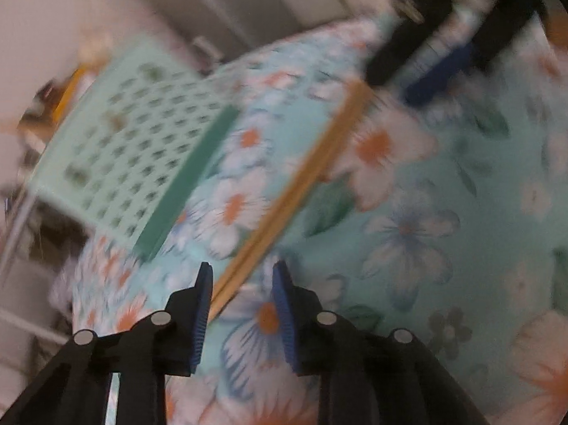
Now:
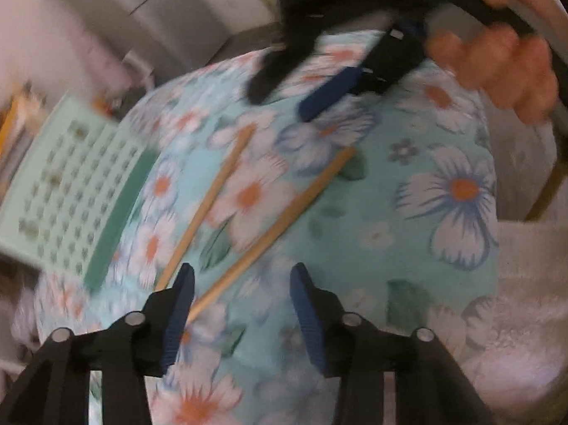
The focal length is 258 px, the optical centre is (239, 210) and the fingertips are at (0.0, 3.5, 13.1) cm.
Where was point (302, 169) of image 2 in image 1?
[436, 121]
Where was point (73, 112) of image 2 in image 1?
[148, 54]
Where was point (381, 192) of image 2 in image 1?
[529, 149]
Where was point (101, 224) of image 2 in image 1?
[167, 179]
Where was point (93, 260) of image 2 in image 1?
[151, 222]
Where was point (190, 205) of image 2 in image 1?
[290, 158]
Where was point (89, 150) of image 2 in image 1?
[161, 97]
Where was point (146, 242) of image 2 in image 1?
[225, 202]
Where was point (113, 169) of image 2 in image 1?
[188, 120]
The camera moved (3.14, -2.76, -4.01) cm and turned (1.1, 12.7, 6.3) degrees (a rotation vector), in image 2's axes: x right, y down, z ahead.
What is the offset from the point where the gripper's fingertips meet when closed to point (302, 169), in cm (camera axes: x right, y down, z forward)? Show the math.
Same point in image 1: (436, 121)
Lens distortion: too large to triangulate
Depth ≈ 15.5 cm
Right of the camera = (x - centre x) × depth / focal length = (302 - 239) × 15.5 / 258 = 3.8 cm
Down from the camera = (y - centre y) × depth / focal length = (169 - 210) × 15.5 / 258 = -2.5 cm
Offset = (right, down, depth) - fingertips = (3.8, -2.5, 15.5) - (0.0, 3.5, 13.1) = (3.8, -6.0, 2.4) cm
Would the fingertips close on that exact spot? no
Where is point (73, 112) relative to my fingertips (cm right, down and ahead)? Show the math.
Same point in image 1: (148, 54)
Lens distortion: too large to triangulate
Depth ≈ 21.4 cm
Right of the camera ≈ -17.3 cm
Down from the camera ≈ -10.2 cm
Offset = (right, down, depth) - fingertips = (-17.3, -10.2, 21.4) - (0.0, 3.5, 13.1) = (-17.3, -13.7, 8.3) cm
Would the fingertips close on that exact spot? no
